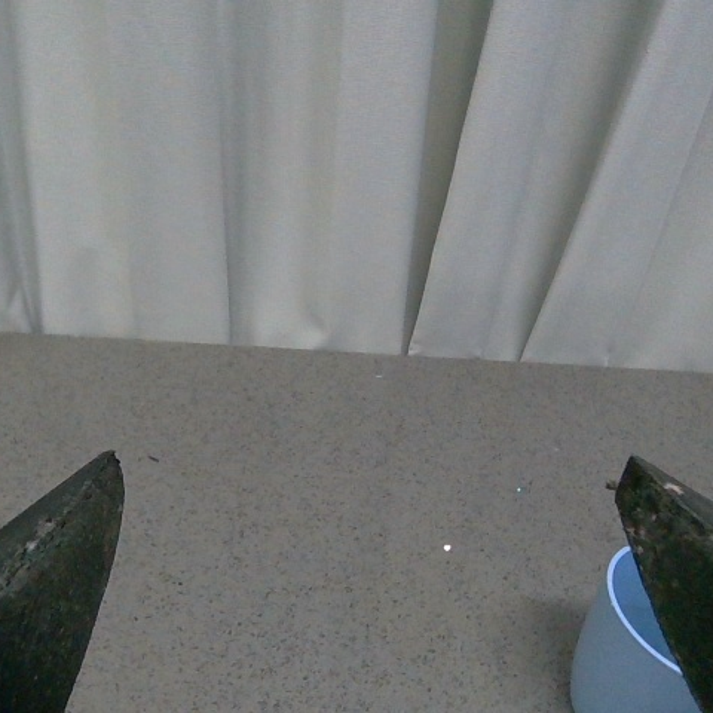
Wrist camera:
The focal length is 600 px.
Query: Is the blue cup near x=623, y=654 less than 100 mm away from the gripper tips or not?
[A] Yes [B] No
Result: B
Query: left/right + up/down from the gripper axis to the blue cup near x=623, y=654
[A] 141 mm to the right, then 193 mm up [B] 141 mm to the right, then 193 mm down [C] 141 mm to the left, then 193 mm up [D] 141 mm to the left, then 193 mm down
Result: B
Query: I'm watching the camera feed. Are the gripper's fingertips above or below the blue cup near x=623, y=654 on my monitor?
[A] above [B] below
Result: A
